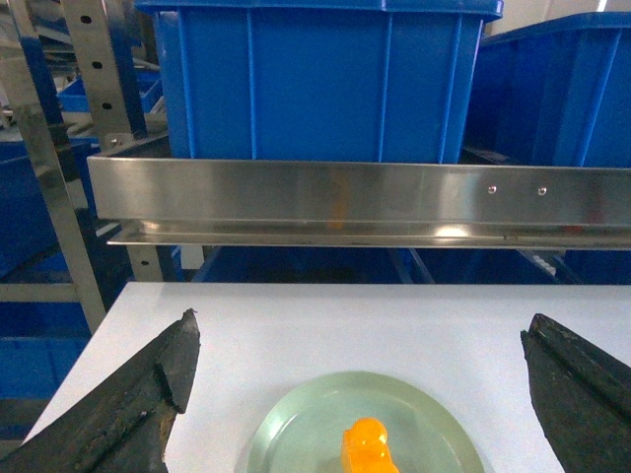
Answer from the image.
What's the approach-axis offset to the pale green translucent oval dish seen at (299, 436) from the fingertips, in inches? Roughly 5.3 inches.
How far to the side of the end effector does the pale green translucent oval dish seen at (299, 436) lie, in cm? 2.9 centimeters left, roughly.
